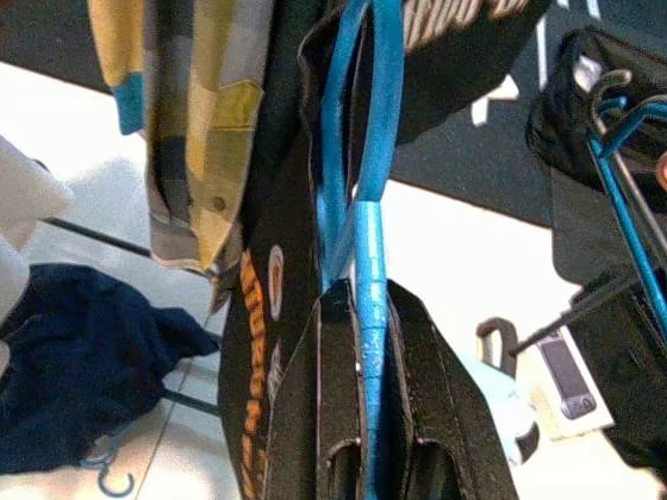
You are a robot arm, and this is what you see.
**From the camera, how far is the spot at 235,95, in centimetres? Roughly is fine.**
about 20 cm

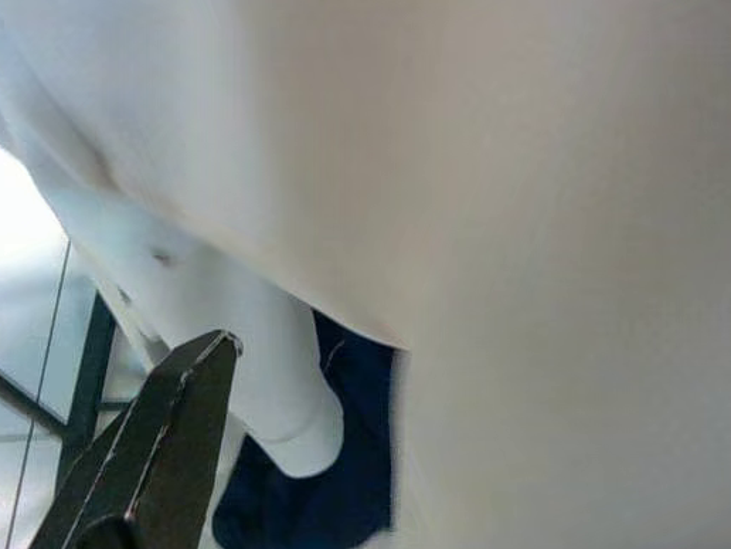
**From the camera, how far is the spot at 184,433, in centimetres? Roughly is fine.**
about 8 cm

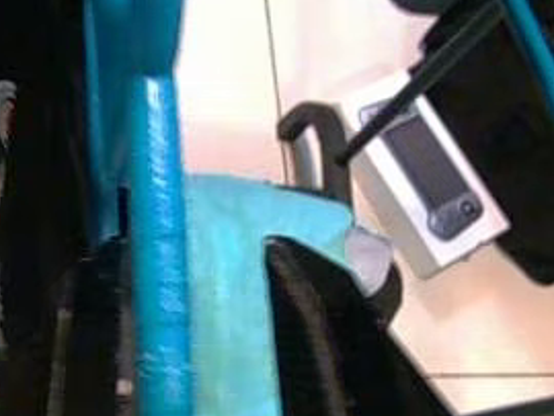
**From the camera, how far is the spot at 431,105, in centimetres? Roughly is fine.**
about 112 cm

